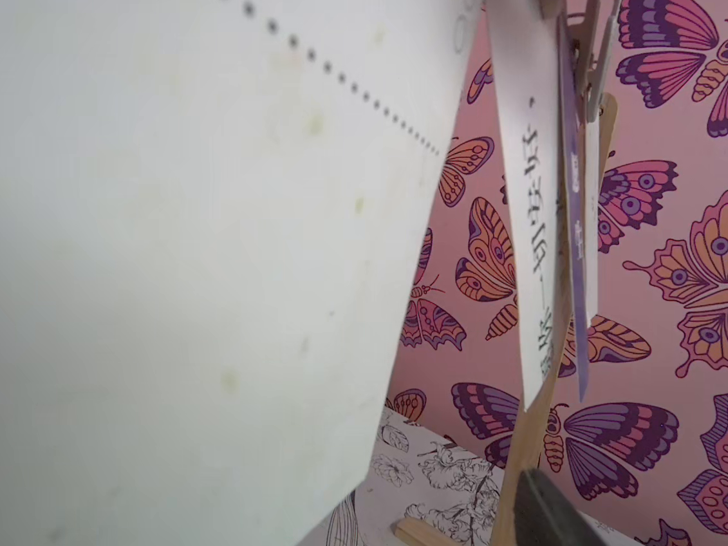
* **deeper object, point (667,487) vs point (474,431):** point (474,431)
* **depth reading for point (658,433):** 23.8 inches
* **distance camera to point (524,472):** 3.5 inches
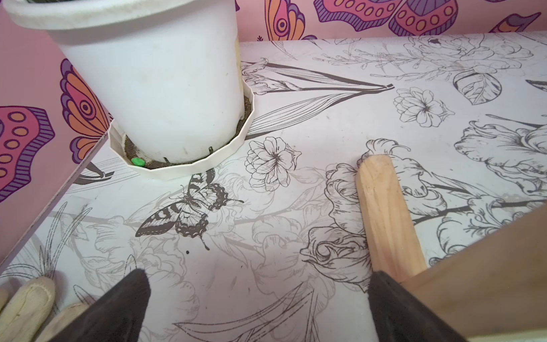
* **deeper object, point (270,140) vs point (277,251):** point (270,140)
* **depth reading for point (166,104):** 6.0 inches
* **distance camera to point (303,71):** 12.1 inches
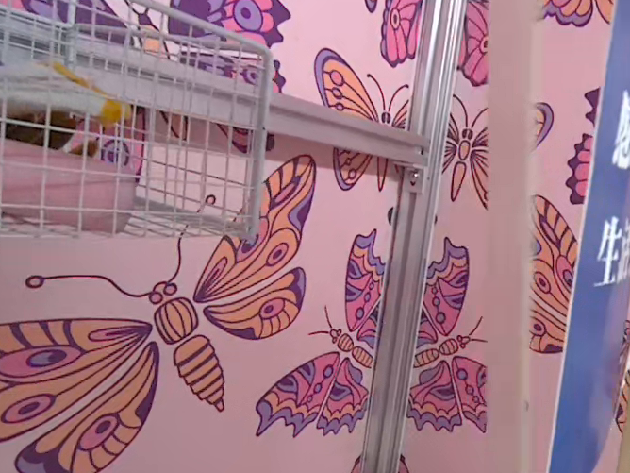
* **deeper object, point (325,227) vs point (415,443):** point (415,443)
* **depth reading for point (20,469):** 18.6 inches
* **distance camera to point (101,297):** 19.7 inches
